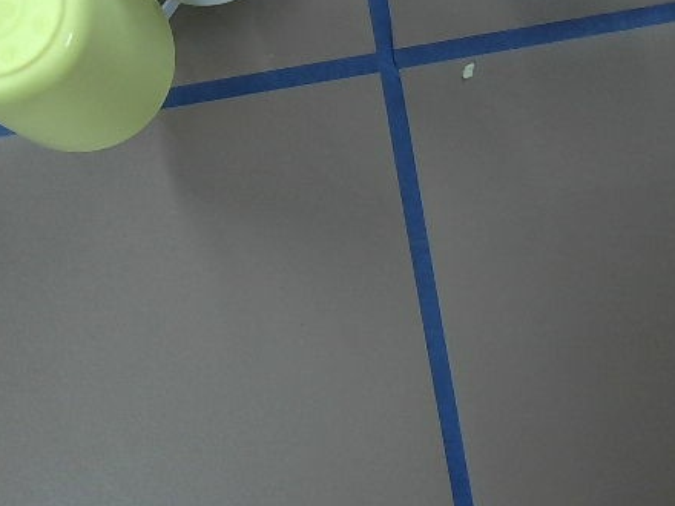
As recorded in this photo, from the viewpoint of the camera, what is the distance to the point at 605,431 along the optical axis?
372mm

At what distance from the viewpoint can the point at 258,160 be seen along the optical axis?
360mm

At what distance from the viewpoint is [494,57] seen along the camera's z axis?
0.36 m

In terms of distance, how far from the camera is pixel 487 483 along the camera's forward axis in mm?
374

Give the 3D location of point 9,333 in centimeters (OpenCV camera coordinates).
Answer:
(-16.6, 4.1, 36.6)

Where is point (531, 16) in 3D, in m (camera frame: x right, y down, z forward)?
(0.098, -0.120, 0.355)

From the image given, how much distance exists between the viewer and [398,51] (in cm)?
35.6

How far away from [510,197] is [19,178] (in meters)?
0.25

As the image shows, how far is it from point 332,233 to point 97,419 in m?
0.15

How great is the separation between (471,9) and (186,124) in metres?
0.15

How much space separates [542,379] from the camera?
370 mm

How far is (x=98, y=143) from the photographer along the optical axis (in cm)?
27.3

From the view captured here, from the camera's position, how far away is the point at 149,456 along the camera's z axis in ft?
1.22

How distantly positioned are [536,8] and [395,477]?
251 millimetres

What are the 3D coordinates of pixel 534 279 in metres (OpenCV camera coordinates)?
(0.101, 0.014, 0.366)

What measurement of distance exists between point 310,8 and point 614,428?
0.27 m

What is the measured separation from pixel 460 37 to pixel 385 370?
174 millimetres

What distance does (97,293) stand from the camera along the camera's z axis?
0.36 metres
